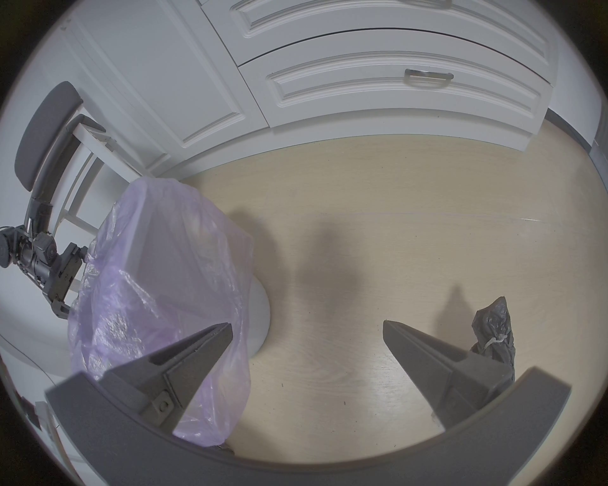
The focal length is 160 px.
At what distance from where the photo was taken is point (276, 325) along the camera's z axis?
262mm

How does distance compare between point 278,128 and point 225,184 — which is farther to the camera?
point 225,184

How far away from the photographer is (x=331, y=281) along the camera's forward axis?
0.871 feet

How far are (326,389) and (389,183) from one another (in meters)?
0.38

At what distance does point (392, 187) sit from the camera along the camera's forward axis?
0.30 m

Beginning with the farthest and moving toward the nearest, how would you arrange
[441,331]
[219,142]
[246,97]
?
[219,142], [246,97], [441,331]

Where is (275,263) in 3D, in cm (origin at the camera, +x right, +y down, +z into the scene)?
(-5.4, 3.8, 31.2)

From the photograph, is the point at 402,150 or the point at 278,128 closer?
the point at 402,150

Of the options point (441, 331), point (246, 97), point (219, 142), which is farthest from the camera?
point (219, 142)

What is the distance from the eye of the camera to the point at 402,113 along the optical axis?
0.29 m

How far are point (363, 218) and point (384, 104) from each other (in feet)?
0.92

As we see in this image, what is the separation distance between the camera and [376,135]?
1.213 feet

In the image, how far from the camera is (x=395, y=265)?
0.24m

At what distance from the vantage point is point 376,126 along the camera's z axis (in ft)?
1.13

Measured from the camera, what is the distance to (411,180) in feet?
0.95

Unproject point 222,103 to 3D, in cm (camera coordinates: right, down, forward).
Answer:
(-21.5, -36.9, 32.4)

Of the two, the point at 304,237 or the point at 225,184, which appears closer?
the point at 304,237

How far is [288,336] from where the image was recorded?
0.814 ft

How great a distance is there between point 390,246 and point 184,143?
0.70m

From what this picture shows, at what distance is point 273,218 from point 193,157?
488 mm

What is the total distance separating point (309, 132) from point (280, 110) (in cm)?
10.0

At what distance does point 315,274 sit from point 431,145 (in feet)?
1.39

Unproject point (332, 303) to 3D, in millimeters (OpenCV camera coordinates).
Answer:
(45, 95, 250)
